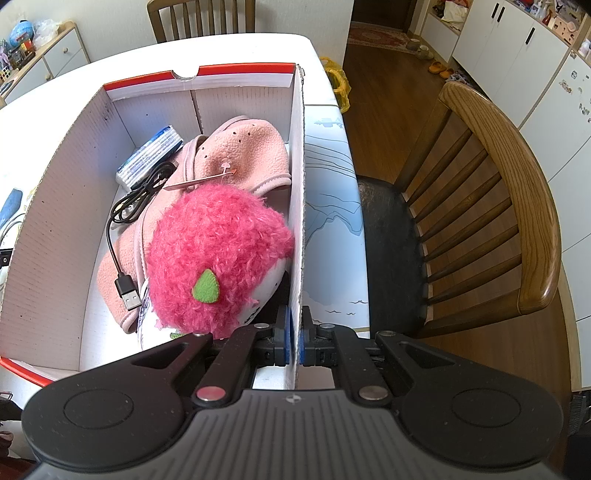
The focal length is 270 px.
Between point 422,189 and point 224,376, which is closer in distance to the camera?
point 224,376

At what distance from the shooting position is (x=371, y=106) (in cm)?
146.1

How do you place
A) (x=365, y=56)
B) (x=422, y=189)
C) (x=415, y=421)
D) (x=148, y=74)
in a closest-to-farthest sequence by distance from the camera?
(x=415, y=421), (x=148, y=74), (x=422, y=189), (x=365, y=56)

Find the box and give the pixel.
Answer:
[296, 206]

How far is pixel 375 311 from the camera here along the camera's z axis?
0.544m

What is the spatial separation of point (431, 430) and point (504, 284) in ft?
4.378

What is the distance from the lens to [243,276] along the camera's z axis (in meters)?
0.127

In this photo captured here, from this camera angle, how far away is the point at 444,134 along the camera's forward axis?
142.4cm

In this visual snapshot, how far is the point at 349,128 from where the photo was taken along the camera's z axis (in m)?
1.358

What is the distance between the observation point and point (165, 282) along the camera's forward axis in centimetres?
12.4

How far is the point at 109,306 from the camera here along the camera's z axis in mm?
194

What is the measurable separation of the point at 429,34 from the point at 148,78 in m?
2.941

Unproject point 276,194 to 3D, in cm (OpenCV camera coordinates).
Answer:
(-1.4, -4.2, 22.8)

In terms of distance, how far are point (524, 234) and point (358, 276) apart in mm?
306

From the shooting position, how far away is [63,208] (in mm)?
185

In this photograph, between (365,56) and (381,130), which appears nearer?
(381,130)

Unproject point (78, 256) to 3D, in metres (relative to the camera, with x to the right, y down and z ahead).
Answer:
(-0.208, 0.011, 0.209)

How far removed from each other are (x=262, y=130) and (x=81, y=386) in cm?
22.5
